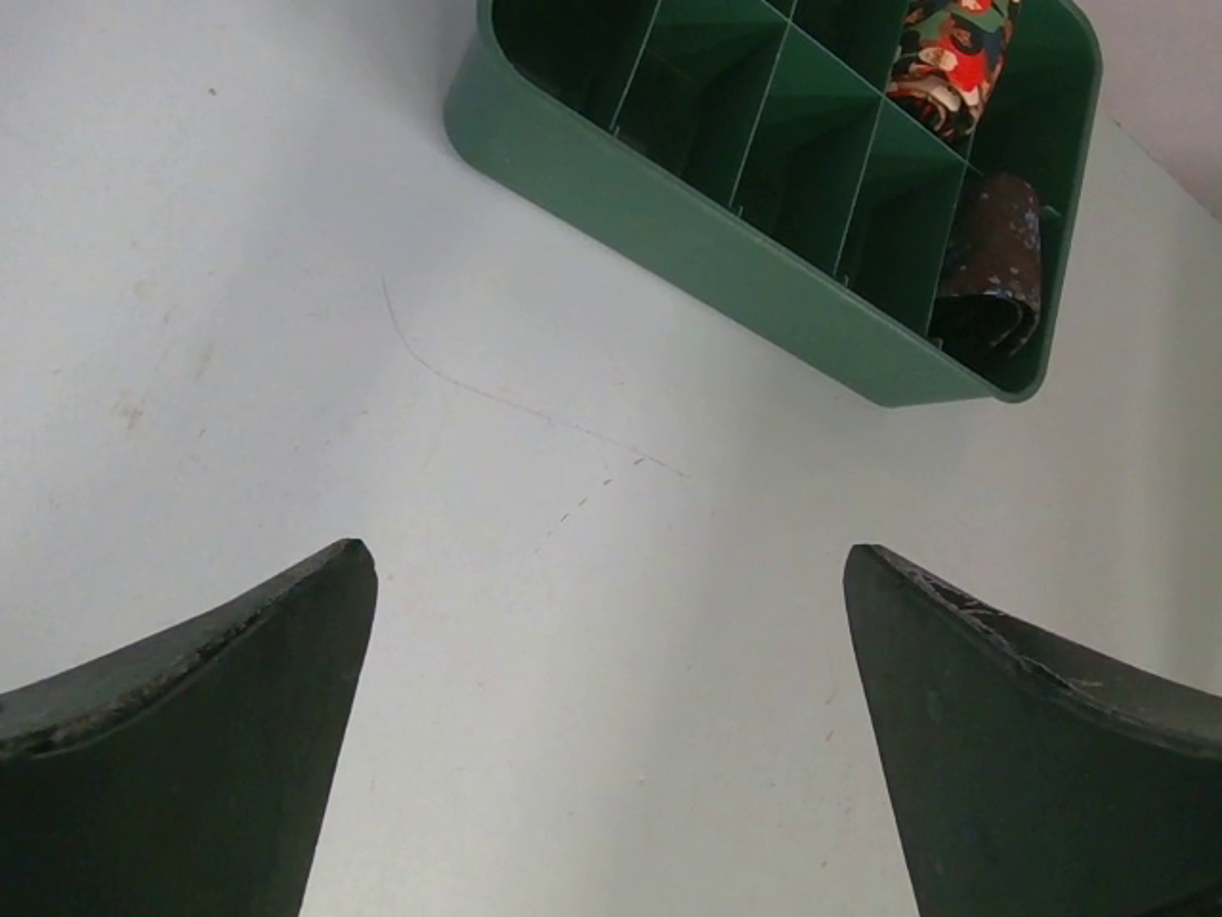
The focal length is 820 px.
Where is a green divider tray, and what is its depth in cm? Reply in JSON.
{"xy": [690, 123], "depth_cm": 41.1}
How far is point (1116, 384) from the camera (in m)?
0.564
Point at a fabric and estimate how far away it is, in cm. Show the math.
Pixel: (961, 85)
Endpoints: (900, 47), (999, 75)
Size in the image = sqrt((999 - 900)**2 + (75 - 47)**2) = 103 px
Physical size ~ 5.0 cm
Depth = focal length * physical size / size in the image = 820 * 5.0 / 103 = 39.8 cm
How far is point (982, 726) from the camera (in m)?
0.093
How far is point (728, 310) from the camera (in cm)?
40.7
